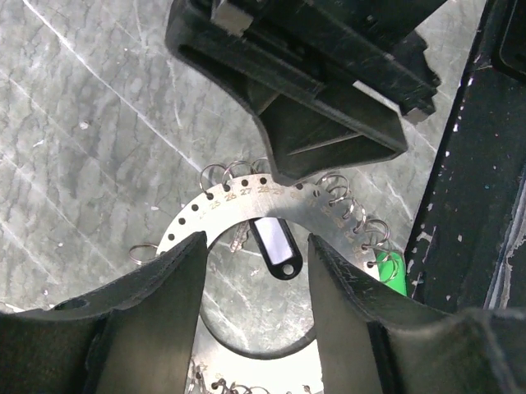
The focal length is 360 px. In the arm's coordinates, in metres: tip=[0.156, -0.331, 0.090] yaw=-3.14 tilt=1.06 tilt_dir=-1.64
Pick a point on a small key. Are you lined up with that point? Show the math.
Small key: at (244, 227)
Where the gripper would land if lowered straight down: (246, 246)
Error right in the picture ~ -0.002 m
Error up in the picture ~ 0.012 m
Picture right, in the arm's axes = (cos(yaw), sin(yaw)) = (cos(-3.14), sin(-3.14)) = (-1.000, -0.002)
Picture up, in the arm's axes = (-sin(yaw), cos(yaw)) = (0.002, -1.000)
Move = error right * picture right + error up * picture up = -0.002 * (-1.000, -0.002) + 0.012 * (0.002, -1.000) = (0.002, -0.012) m
New position = tip + move = (0.156, -0.331) + (0.002, -0.012) = (0.158, -0.343) m
Distance to move = sqrt(0.002**2 + (-0.012)**2) = 0.012 m
Lined up (within 0.02 m)? 0.012 < 0.02, so yes
